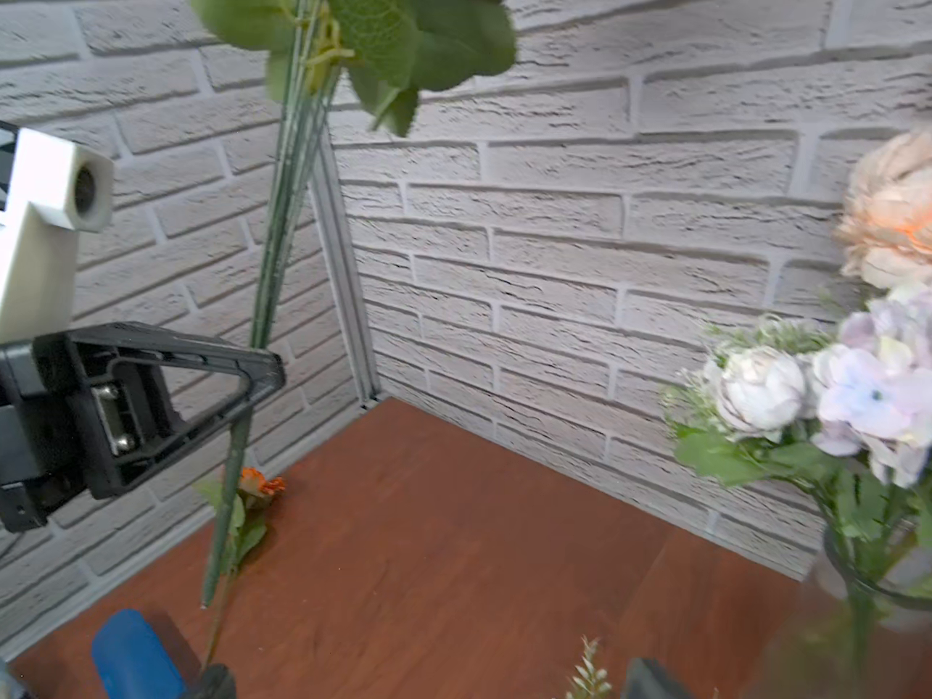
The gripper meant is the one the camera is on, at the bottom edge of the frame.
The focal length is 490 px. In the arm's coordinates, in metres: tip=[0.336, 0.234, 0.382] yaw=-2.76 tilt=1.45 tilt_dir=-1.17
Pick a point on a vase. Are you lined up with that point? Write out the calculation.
Vase: at (846, 678)
Spot straight below the gripper: below the picture
Offset right in the picture ≈ 0.242 m
Offset up in the picture ≈ 0.127 m
Picture right, in the arm's axes = (cos(yaw), sin(yaw)) = (cos(-2.76), sin(-2.76)) = (-0.928, -0.372)
Picture up, in the arm's axes = (-sin(yaw), cos(yaw)) = (0.372, -0.928)
Move = offset right · picture right + offset up · picture up = 0.242 · (-0.928, -0.372) + 0.127 · (0.372, -0.928) = (-0.177, -0.208) m
Target = tip + move = (0.336, 0.234) + (-0.177, -0.208) = (0.159, 0.026) m
Distance to move = √((-0.177)² + (-0.208)²) = 0.273 m
Lined up (within 0.02 m)? 0.273 ≥ 0.02, so no
